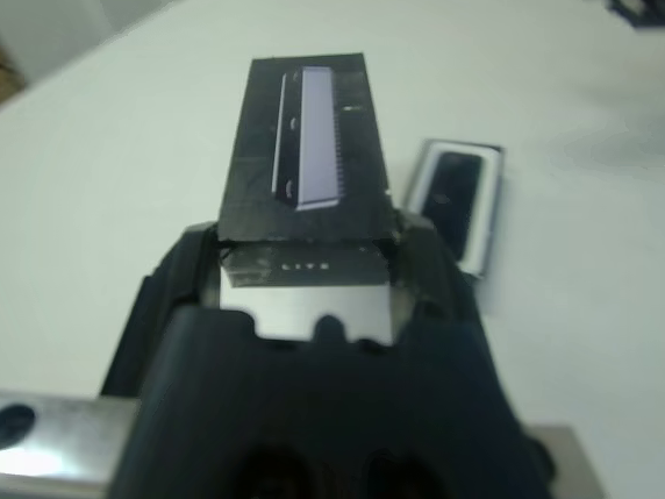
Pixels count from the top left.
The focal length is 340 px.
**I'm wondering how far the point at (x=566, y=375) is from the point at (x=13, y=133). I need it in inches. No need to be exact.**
About 21 in

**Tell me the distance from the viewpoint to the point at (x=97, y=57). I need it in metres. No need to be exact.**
About 0.46 m

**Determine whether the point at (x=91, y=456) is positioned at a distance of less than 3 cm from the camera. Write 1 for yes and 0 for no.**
0

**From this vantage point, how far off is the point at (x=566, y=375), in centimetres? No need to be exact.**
About 16 cm

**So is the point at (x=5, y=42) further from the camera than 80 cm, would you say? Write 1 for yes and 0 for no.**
1

